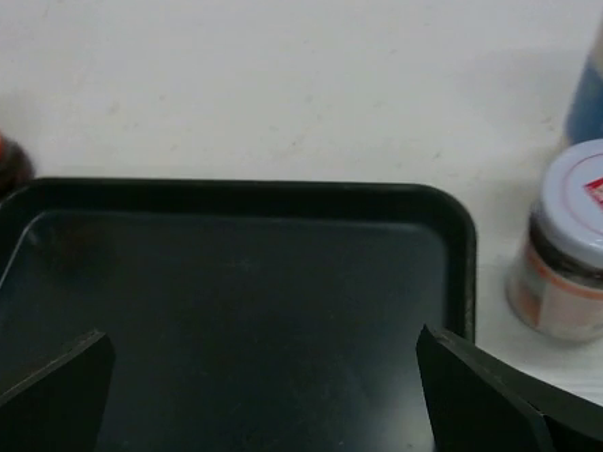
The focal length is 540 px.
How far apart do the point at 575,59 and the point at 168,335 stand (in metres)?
0.344

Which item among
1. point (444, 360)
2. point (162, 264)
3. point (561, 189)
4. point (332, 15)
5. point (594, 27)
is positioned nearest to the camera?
point (444, 360)

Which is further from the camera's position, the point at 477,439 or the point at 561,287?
the point at 561,287

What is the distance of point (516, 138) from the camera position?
37.0cm

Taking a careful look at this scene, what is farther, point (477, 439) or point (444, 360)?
point (444, 360)

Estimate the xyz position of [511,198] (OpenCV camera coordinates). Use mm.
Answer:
(132, -17, 345)

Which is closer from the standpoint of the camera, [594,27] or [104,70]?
[594,27]

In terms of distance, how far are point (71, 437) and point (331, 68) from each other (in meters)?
0.375

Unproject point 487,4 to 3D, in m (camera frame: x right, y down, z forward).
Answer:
(0.149, -0.176, 0.448)

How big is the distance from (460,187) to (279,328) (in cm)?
15.0

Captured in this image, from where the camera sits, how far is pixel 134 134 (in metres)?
0.440

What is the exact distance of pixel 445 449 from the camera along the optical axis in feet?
0.398

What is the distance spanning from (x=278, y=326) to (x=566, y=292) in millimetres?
159

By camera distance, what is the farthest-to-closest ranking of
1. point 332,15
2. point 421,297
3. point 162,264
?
point 332,15 > point 162,264 > point 421,297

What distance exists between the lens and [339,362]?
0.303 m

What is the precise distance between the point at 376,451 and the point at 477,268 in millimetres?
113

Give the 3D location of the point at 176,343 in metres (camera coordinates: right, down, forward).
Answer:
(-0.079, 0.074, 0.328)

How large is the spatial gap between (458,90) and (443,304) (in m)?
0.173

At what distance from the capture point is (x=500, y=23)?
434mm

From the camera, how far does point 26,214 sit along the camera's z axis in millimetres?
402

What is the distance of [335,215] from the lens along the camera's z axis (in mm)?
354

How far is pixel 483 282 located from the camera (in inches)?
12.46

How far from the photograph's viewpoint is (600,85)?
0.884 feet
